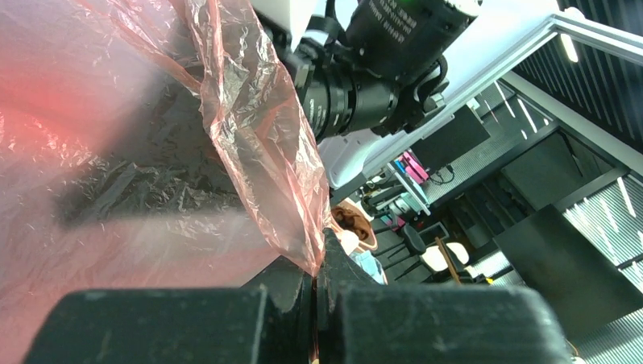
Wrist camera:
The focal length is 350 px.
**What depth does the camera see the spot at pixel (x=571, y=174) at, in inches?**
157.2 in

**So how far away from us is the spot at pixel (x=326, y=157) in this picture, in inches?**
17.8 in

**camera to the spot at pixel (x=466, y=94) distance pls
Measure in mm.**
842 mm

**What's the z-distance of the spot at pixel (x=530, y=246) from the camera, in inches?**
140.9 in

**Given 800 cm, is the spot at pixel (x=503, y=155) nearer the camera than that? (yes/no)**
yes

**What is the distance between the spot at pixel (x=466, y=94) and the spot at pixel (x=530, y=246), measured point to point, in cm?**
340.1 cm

